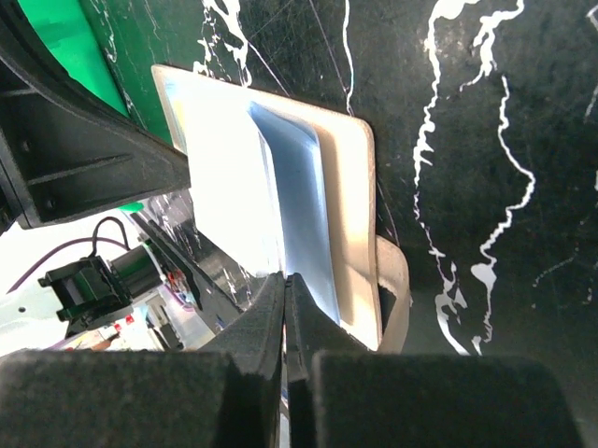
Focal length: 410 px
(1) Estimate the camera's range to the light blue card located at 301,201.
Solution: 14.6 cm
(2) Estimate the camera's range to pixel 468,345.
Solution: 13.0 cm
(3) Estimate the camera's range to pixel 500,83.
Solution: 8.2 cm
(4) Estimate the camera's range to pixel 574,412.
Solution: 10.8 cm
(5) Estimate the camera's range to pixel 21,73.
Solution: 16.3 cm
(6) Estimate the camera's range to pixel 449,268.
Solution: 12.0 cm
